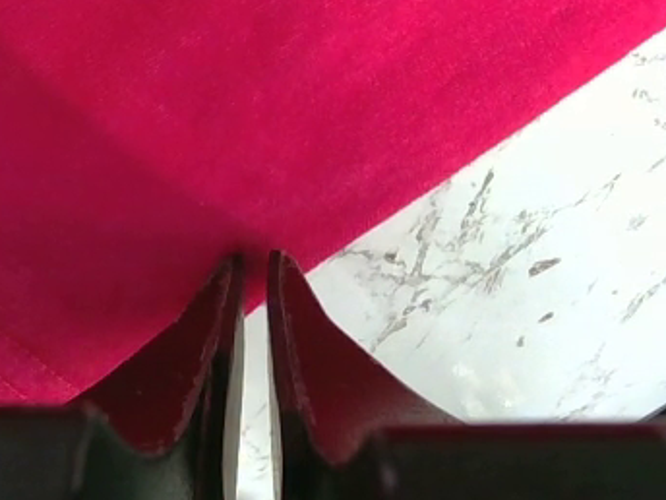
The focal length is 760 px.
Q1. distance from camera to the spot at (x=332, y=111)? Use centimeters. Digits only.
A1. 13.3

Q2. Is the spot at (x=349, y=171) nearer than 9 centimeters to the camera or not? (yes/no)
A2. No

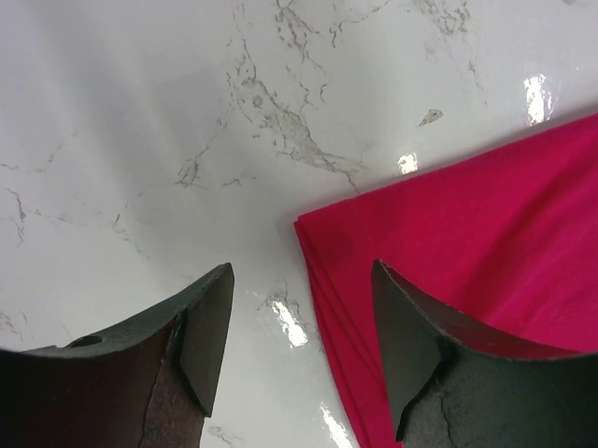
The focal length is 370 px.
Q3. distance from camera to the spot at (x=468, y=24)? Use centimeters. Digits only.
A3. 15.6

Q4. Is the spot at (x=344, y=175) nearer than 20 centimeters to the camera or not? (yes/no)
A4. Yes

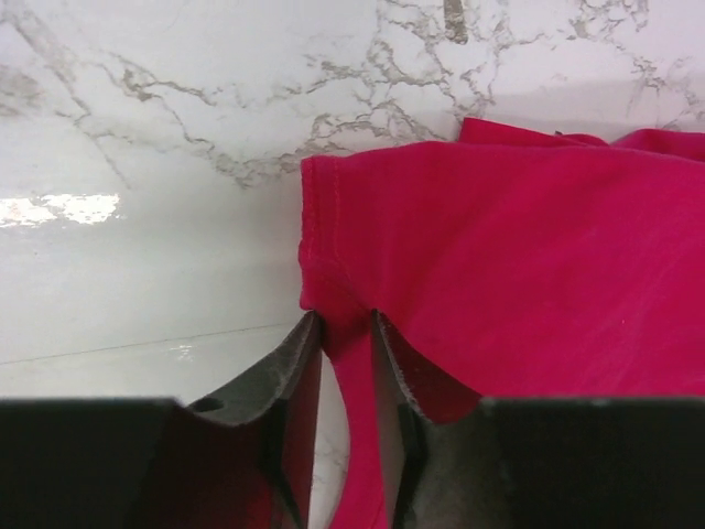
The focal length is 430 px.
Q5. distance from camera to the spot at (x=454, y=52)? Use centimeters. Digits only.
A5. 15.1

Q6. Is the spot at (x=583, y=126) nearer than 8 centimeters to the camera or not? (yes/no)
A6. No

